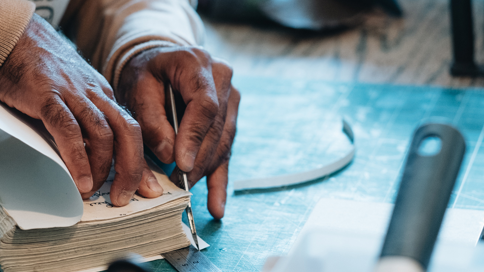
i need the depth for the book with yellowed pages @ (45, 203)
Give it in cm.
48.4 cm

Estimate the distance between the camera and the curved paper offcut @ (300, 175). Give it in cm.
59.8 cm

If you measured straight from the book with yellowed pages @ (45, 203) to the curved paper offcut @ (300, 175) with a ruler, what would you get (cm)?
21.8 cm

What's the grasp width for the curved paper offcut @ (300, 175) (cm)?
0.8 cm

